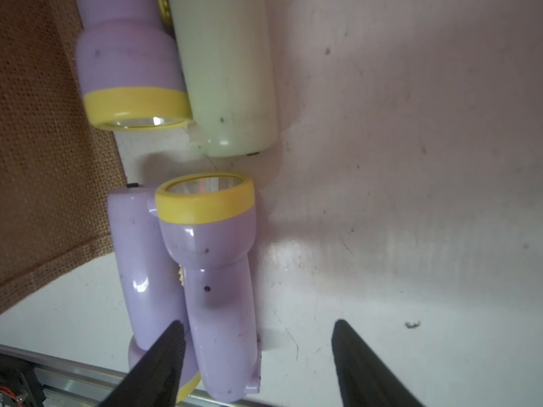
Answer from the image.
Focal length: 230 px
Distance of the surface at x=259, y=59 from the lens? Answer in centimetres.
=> 8.7 centimetres.
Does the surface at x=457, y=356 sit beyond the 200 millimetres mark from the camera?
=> No.
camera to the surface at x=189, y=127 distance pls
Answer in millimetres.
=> 93 millimetres.
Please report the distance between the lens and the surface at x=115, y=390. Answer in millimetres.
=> 65 millimetres.
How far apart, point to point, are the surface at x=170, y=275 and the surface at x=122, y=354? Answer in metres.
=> 0.140 metres.
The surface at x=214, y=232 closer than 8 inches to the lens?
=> Yes.
